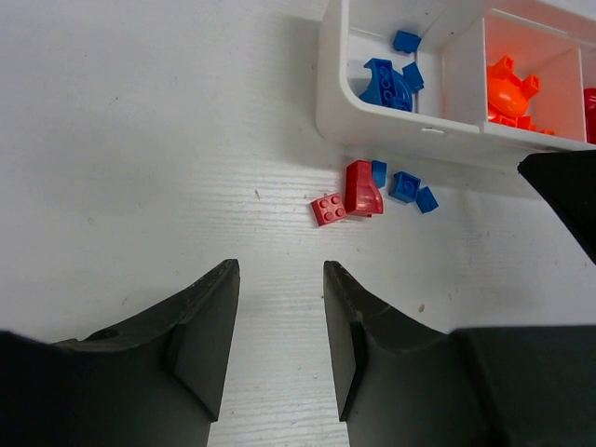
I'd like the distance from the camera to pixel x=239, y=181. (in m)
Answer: 0.210 metres
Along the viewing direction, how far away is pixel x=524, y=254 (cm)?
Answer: 26.9 centimetres
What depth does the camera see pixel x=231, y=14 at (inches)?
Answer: 8.7 inches
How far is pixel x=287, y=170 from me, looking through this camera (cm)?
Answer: 22.0 centimetres
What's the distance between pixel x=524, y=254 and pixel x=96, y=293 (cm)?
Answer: 28.3 centimetres
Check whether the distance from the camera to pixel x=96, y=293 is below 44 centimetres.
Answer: yes
